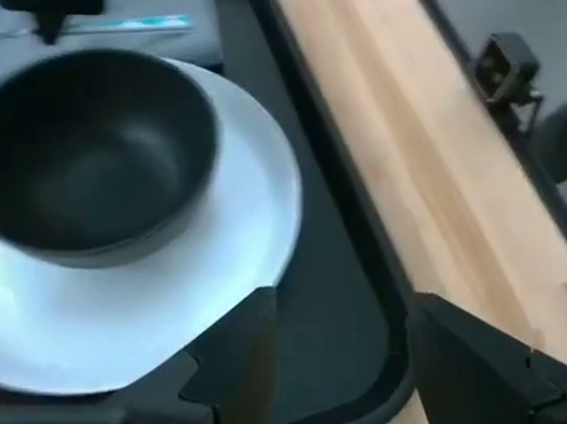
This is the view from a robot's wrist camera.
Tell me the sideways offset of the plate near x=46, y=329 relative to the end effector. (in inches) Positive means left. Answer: 7.2
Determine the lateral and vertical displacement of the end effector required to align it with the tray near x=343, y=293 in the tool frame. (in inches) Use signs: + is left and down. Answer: -0.9, 4.7
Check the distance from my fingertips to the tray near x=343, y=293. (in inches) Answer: 10.3
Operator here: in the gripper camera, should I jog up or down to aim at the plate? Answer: down
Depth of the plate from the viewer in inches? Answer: 12.7
